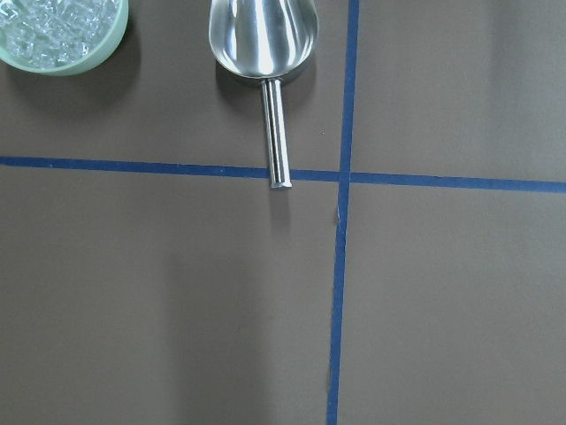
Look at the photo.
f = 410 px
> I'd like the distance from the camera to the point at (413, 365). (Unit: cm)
38.7cm
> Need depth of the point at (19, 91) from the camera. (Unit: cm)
40.4cm
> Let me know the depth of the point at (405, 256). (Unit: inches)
15.3in
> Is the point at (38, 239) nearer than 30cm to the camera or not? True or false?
false
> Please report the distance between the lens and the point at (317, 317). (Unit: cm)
39.1cm
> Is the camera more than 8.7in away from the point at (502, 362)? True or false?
true
